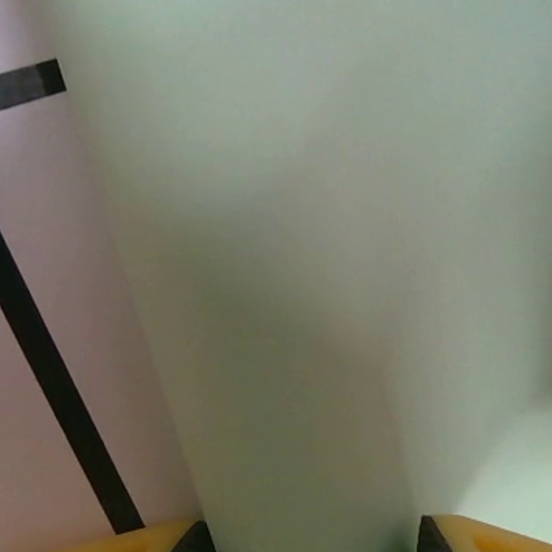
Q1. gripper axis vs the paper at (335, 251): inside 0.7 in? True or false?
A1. false

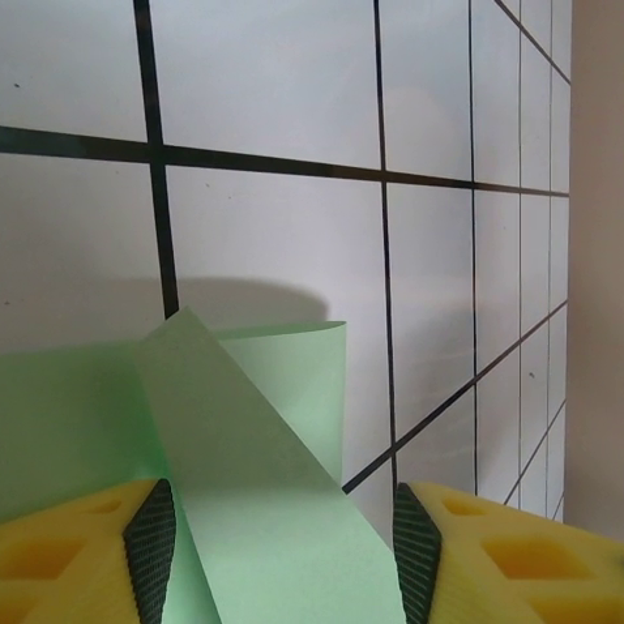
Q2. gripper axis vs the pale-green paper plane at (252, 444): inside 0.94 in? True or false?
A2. true

